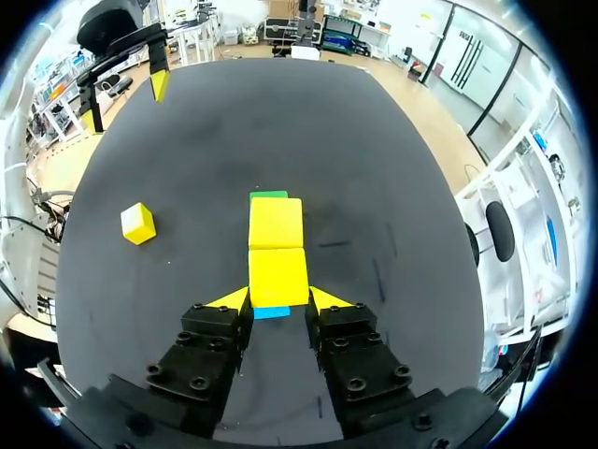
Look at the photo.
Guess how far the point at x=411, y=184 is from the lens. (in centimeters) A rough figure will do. 25 centimeters
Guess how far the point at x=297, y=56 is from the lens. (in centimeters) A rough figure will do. 176 centimeters
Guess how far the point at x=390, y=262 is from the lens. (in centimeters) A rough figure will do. 20 centimeters
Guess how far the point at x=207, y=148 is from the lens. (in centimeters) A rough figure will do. 24 centimeters
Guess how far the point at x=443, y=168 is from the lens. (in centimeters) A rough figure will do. 145 centimeters
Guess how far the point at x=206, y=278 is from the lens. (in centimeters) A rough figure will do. 17 centimeters
